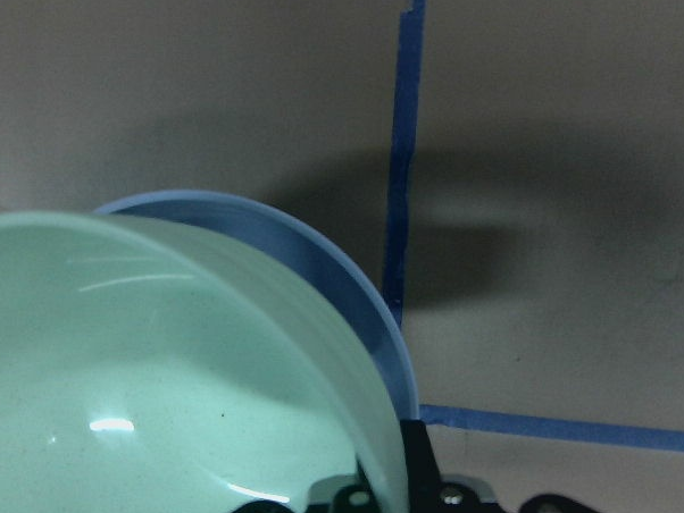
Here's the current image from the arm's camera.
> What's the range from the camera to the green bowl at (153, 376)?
Measured from the camera, the green bowl at (153, 376) is 7.4 inches away.
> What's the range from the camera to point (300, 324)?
Measured from the camera, point (300, 324) is 5.2 inches away.
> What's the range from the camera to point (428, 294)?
Measured from the camera, point (428, 294) is 9.3 inches away.
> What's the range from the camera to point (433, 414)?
Measured from the camera, point (433, 414) is 9.7 inches away.
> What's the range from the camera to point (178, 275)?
Measured from the camera, point (178, 275) is 6.9 inches away.
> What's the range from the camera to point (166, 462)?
Measured from the camera, point (166, 462) is 7.5 inches away.
